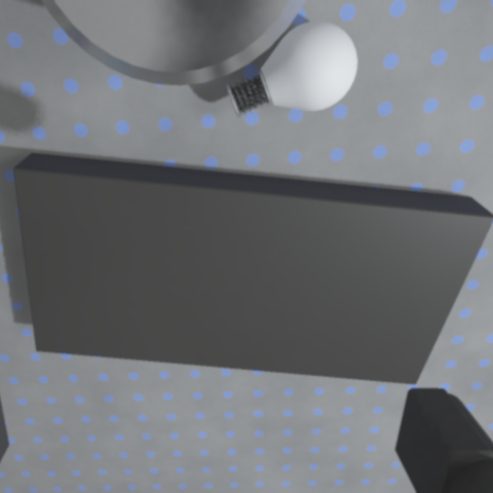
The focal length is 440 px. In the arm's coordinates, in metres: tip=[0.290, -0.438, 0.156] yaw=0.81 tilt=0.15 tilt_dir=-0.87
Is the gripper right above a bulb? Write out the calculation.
Bulb: at (301, 71)
Where the gripper would land: (210, 167)
Gap right in the picture: about 0.037 m
Gap up in the picture: about 0.056 m
Picture right, in the arm's axes = (cos(yaw), sin(yaw)) = (cos(0.81), sin(0.81)) = (0.689, 0.724)
Picture up, in the arm's axes = (-sin(yaw), cos(yaw)) = (-0.724, 0.689)
Move = gap right * picture right + gap up * picture up = 0.037 * (0.689, 0.724) + 0.056 * (-0.724, 0.689) = (-0.015, 0.065) m
Goal = tip + move = (0.290, -0.438) + (-0.015, 0.065) = (0.275, -0.373) m
Length of the move = sqrt((-0.015)^2 + 0.065^2) = 0.067 m
Lined up (within 0.02 m)? 0.067 >= 0.02, so no
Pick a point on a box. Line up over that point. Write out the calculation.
Box: at (240, 267)
Where the gripper would land: (210, 167)
Gap right in the picture: about 0.017 m
Gap up in the picture: about -0.047 m
Picture right, in the arm's axes = (cos(yaw), sin(yaw)) = (cos(0.81), sin(0.81)) = (0.689, 0.724)
Picture up, in the arm's axes = (-sin(yaw), cos(yaw)) = (-0.724, 0.689)
Move = gap right * picture right + gap up * picture up = 0.017 * (0.689, 0.724) + (-0.047) * (-0.724, 0.689) = (0.046, -0.020) m
Goal = tip + move = (0.290, -0.438) + (0.046, -0.020) = (0.336, -0.458) m
Length of the move = sqrt(0.046^2 + (-0.020)^2) = 0.050 m
Lined up already (within 0.02 m)? 0.050 >= 0.02, so no
